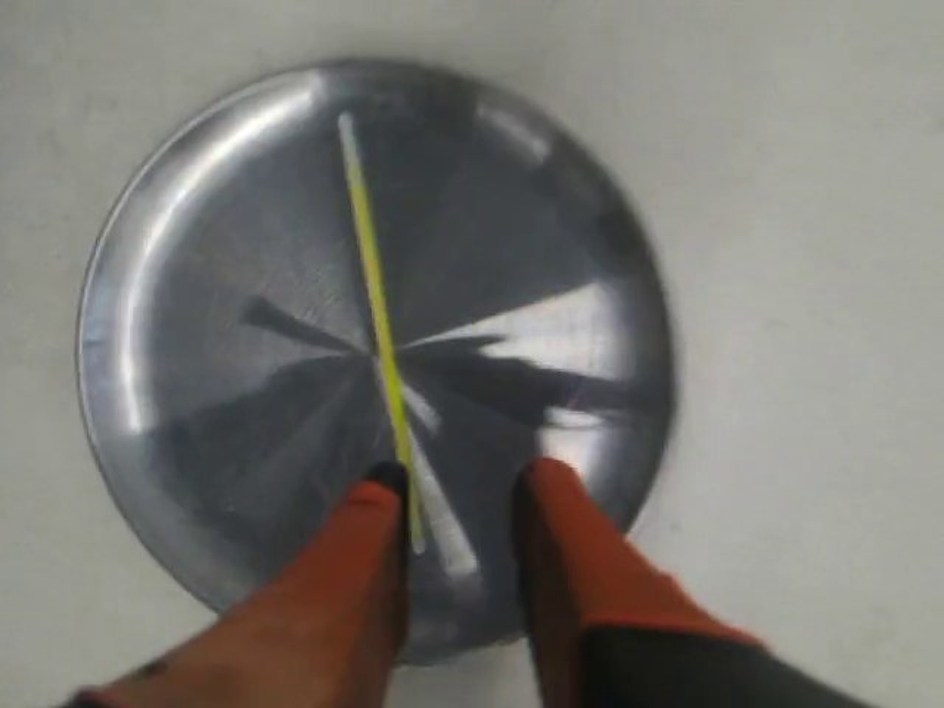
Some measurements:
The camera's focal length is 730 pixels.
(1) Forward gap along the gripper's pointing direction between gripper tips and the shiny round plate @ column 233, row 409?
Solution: Estimated 18.9 centimetres.
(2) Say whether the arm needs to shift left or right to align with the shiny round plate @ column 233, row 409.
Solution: The answer is left.
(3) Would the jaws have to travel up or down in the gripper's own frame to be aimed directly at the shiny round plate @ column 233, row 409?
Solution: The gripper should go down.
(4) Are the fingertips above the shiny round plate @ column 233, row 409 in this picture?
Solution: No.
